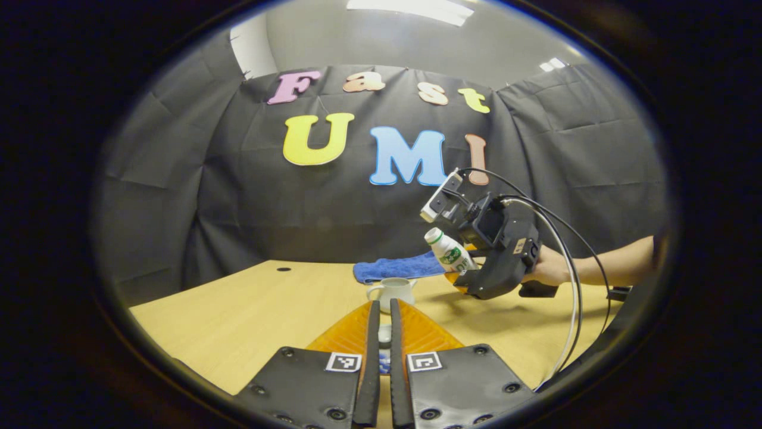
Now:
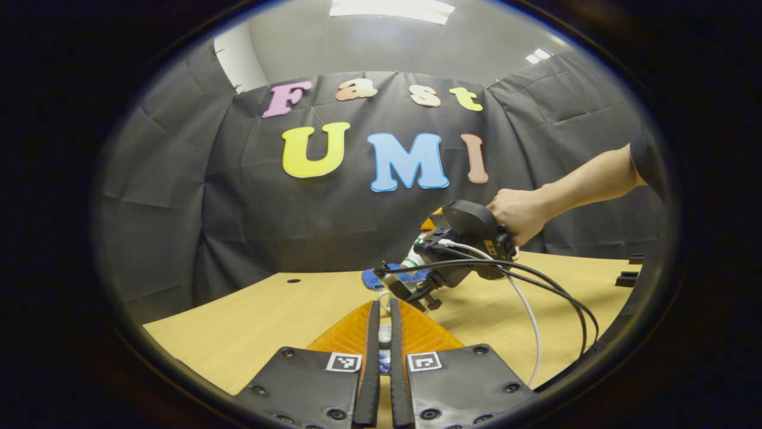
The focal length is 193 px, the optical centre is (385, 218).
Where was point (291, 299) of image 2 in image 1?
[281, 288]
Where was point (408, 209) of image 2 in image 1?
[405, 204]
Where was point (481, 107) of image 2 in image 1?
[488, 109]
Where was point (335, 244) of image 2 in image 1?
[329, 235]
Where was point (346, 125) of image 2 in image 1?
[351, 116]
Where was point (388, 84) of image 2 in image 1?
[397, 79]
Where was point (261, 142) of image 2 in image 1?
[264, 128]
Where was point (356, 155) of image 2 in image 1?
[358, 146]
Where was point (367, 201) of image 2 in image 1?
[365, 193]
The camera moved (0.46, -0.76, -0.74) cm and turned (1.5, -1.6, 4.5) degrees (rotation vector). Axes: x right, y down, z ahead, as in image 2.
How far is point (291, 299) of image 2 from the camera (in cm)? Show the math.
In image 1: (281, 288)
Lens distortion: too large to triangulate
Estimated depth ≈ 48.2 cm
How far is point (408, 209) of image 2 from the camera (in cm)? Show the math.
In image 1: (405, 204)
Lens distortion: small
With the camera's turn undone = (405, 204) rotated by (-1.5, 1.6, -4.5) degrees = (409, 207)
Shift in y = 207 − 209 = -2 px, too small to triangulate
Estimated depth ≈ 84.8 cm
